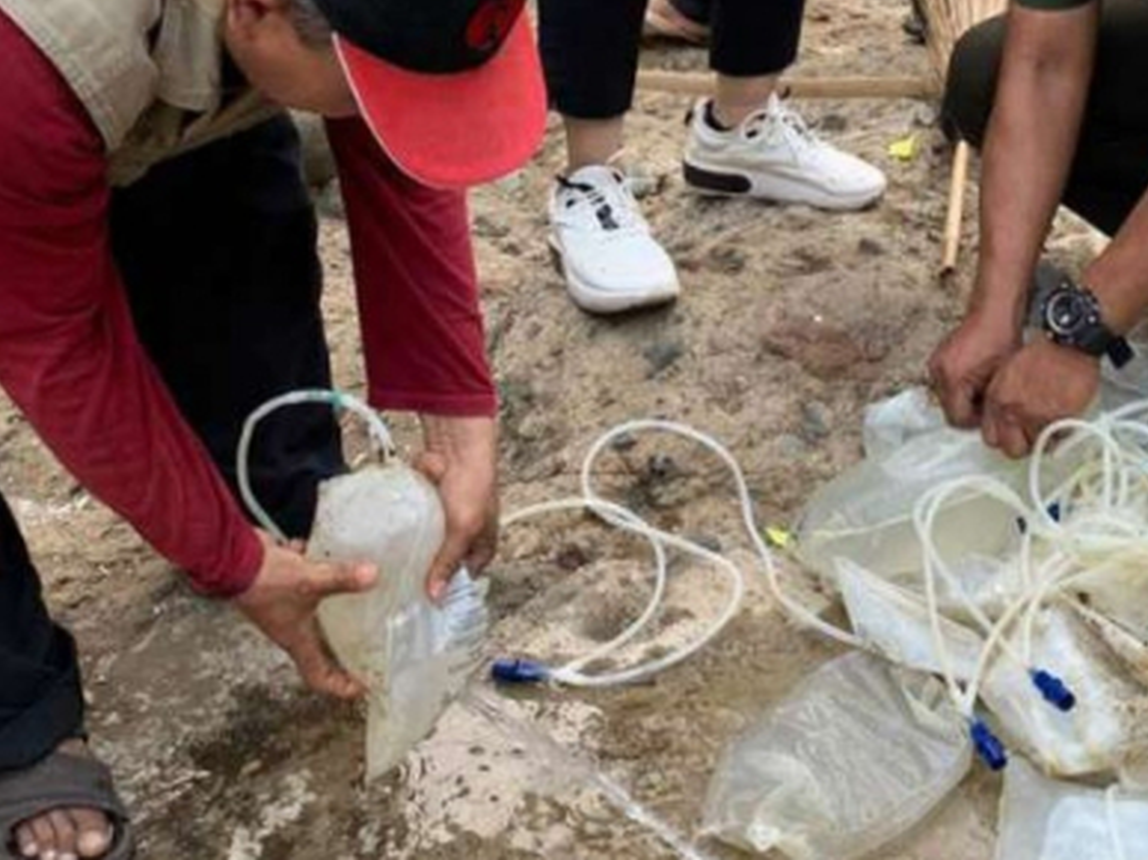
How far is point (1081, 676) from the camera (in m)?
1.856
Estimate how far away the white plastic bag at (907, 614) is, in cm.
200.4
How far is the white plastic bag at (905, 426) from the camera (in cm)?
241.2
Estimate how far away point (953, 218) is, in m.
3.015
